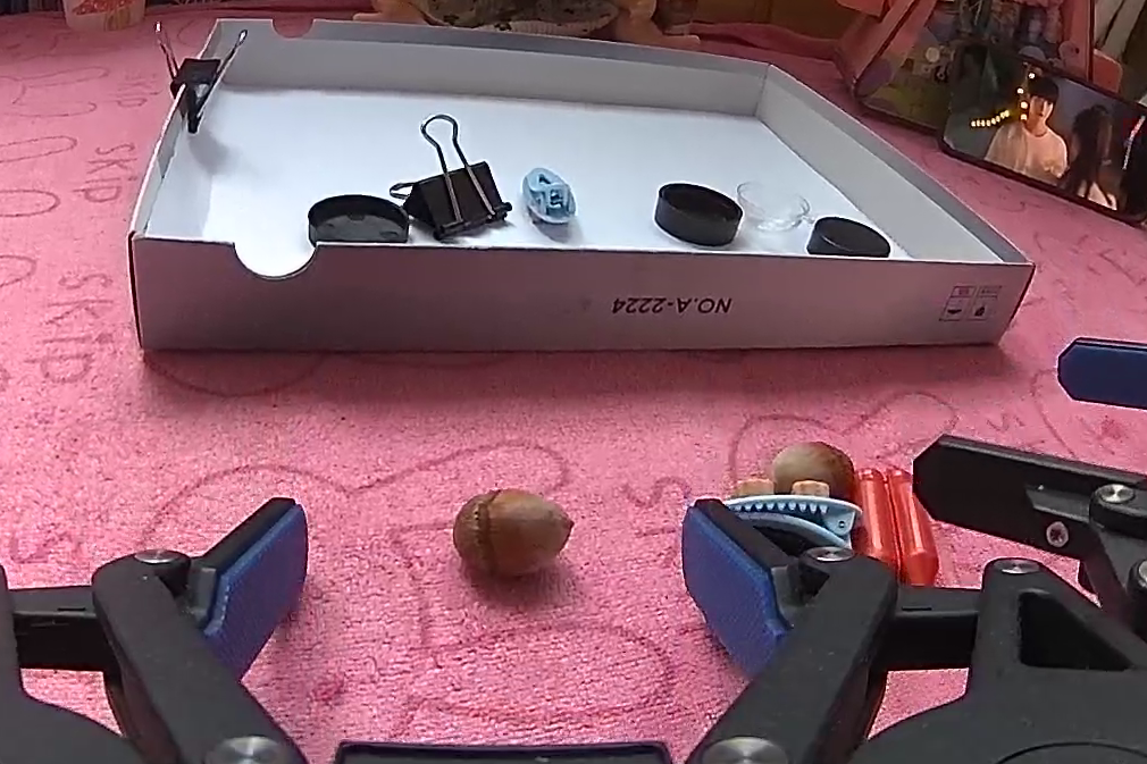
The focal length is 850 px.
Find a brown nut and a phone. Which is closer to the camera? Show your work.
Brown nut: pixel (504, 534), depth ≈ 16.5 cm
Phone: pixel (1028, 118), depth ≈ 46.2 cm
Depths: 16.5 < 46.2
Closer: brown nut
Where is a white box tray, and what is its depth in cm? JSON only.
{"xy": [321, 114], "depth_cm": 37.3}
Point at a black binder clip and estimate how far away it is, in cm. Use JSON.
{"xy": [460, 200], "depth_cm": 29.0}
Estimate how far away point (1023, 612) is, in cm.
8.2
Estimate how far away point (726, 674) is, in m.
0.16
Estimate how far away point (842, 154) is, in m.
0.39
